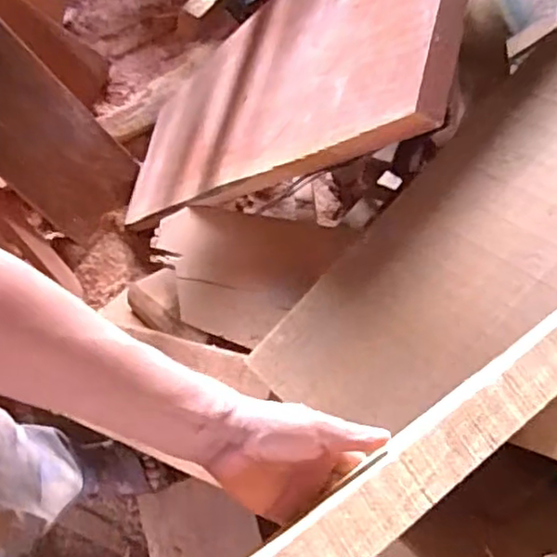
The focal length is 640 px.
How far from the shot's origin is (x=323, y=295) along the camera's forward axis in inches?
31.74

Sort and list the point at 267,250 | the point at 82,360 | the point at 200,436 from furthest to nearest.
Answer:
the point at 267,250 > the point at 200,436 > the point at 82,360

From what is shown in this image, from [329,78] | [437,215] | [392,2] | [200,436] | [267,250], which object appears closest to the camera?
[200,436]

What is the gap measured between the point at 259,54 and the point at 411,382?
522 millimetres

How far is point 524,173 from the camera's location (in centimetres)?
79.8

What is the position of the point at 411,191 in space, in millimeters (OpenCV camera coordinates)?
(171, -114, 848)

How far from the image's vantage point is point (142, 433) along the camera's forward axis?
1.489 ft

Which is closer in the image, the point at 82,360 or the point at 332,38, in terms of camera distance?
the point at 82,360

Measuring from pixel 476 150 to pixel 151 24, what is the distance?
106.7 cm

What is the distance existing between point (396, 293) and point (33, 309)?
18.44 inches

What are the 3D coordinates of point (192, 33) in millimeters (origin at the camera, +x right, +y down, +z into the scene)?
(-205, -579, 1501)

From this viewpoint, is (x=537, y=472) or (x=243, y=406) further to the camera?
(x=537, y=472)

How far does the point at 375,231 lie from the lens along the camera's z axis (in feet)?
2.738

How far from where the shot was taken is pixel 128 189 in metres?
1.405

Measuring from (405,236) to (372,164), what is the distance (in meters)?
0.703

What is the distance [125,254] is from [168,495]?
1.892ft

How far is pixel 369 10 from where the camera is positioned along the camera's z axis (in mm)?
684

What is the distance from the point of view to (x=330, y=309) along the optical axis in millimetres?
795

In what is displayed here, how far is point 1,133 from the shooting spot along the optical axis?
4.291 feet

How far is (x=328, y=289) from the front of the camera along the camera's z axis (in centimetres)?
80.8

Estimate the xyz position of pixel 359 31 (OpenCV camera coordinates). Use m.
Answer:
(0.084, -0.260, 0.677)

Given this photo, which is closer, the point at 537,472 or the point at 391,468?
the point at 391,468

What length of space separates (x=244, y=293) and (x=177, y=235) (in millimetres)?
176
